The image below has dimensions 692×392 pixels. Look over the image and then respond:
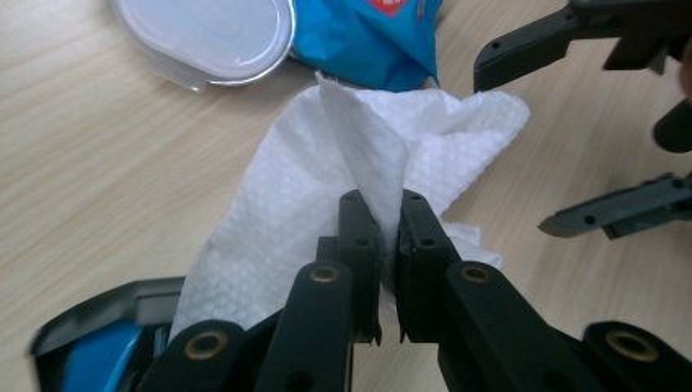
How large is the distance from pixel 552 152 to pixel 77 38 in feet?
0.93

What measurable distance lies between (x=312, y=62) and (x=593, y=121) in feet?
0.68

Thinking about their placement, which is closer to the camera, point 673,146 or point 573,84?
point 673,146

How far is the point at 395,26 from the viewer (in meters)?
0.17

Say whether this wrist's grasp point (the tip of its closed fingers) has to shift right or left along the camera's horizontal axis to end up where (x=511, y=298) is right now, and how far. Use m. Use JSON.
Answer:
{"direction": "right", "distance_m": 0.018}

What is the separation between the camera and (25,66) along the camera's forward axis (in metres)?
0.17

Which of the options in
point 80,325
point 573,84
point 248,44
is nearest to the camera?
point 80,325

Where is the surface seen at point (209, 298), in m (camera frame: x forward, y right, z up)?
(0.087, -0.034, -0.025)

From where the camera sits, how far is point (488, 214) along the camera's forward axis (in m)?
0.20

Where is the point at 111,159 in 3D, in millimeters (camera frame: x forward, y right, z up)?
(159, -106, 17)

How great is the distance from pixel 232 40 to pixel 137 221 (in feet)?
0.31

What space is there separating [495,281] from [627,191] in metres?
0.08

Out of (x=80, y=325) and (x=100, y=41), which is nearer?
(x=80, y=325)

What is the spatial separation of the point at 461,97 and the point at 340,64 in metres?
0.09

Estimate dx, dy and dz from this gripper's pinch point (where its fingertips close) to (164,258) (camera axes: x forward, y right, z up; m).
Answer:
(0.034, -0.086, -0.019)

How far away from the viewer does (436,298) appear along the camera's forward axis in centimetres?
7.1

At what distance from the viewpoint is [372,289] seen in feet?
0.24

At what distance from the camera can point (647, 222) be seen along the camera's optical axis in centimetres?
11.8

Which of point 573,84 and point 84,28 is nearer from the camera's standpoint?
point 84,28

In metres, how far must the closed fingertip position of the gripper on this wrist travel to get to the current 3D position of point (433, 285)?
0.04

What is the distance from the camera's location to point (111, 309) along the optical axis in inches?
4.24

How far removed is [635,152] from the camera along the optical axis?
0.25 metres

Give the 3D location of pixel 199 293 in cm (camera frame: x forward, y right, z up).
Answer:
(8.7, -3.6, -2.4)

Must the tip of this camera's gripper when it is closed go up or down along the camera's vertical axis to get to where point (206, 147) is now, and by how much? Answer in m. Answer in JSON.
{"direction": "up", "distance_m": 0.031}

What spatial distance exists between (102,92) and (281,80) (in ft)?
0.29

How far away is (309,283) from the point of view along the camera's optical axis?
0.06 meters

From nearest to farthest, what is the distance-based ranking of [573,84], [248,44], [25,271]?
[25,271]
[248,44]
[573,84]
